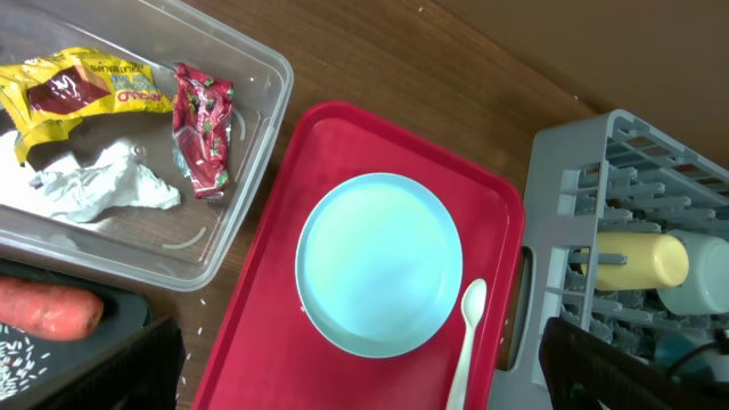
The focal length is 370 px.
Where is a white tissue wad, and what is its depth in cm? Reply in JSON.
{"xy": [80, 191], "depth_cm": 29.3}
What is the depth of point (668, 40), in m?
0.41
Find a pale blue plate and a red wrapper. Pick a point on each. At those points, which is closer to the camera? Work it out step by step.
Pale blue plate: at (378, 252), depth ≈ 39.4 cm
Red wrapper: at (203, 98), depth ≈ 32.9 cm
Comparison: 32.9 < 39.4
Closer: red wrapper
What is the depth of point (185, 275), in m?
0.31
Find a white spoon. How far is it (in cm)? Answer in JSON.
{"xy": [474, 295], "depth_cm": 42.4}
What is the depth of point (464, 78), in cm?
46.8
